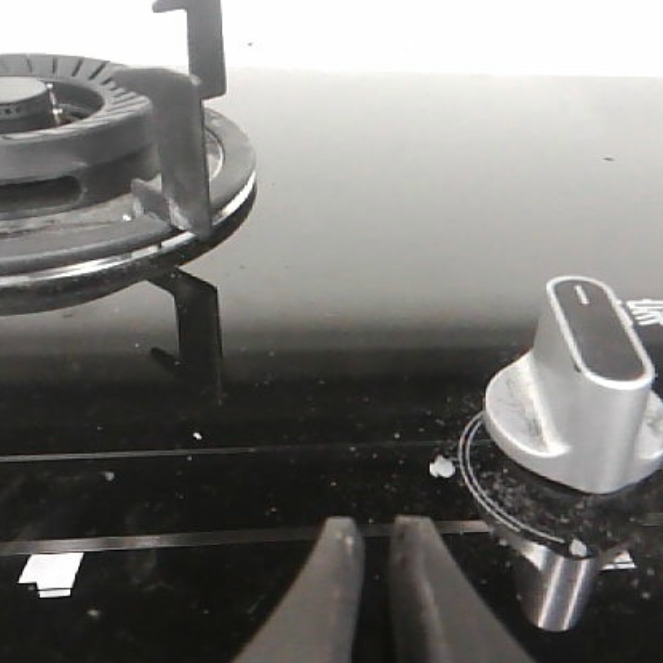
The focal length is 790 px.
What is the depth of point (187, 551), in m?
0.169
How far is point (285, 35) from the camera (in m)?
0.554
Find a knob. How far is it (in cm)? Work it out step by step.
Position in the image: (575, 411)
Edge pixels: (545, 475), (632, 326)
Apparent span = √((632 - 545)² + (475 - 326)²) = 173 px
True span ≈ 3.7 cm
Depth = focal length × true span / apparent span = 790 × 3.7 / 173 = 16.9 cm
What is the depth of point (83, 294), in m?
0.252
